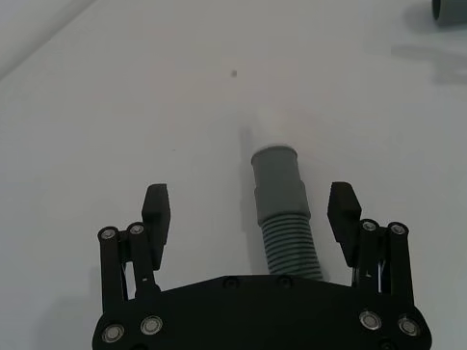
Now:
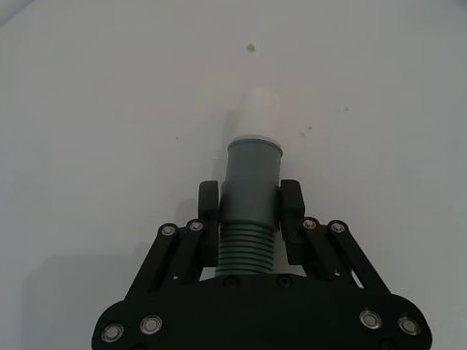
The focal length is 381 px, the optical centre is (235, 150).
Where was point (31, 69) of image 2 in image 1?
[46, 98]
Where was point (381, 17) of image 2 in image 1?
[340, 43]
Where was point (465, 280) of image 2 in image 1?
hidden
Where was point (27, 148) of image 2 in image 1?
[45, 164]
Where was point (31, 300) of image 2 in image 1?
[52, 289]
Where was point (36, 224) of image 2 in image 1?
[55, 226]
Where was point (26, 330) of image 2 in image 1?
[49, 313]
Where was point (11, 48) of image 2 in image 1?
[28, 80]
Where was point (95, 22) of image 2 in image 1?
[101, 56]
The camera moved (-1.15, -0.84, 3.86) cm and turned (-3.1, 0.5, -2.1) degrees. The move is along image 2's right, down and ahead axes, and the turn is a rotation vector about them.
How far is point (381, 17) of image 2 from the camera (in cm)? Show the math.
In image 1: (340, 43)
Lens distortion: small
With the camera's turn undone = (340, 43) rotated by (3.1, -0.5, 2.1) degrees = (342, 25)
Disparity in x = 342 - 381 = -39 px
Pixels from centre = 342 - 235 = 107 px
Depth = (focal length * move right - pixels from centre * move ahead) / disparity = (381 * (-1.15) - 107 * 3.86) / (-39) = (-438.15 - 413.02) / (-39) = -851.17 / (-39) = 21.8 cm
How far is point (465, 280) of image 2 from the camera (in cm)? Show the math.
In image 1: hidden, so can't triangulate
Depth by eye ~ 14.6 cm
